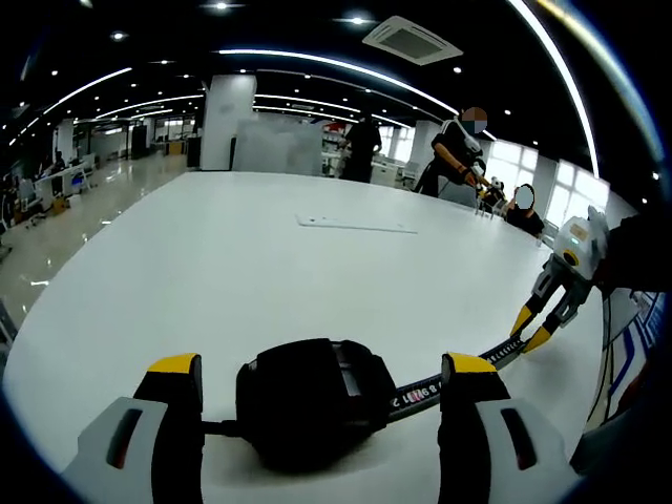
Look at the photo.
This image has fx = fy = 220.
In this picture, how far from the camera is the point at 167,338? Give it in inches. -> 6.1 inches
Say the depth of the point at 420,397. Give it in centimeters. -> 14.3 centimeters
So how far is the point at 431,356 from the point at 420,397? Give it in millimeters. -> 61 millimeters
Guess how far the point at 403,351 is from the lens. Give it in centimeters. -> 19.9 centimeters
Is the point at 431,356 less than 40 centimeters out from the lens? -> yes
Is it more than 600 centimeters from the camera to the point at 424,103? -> no
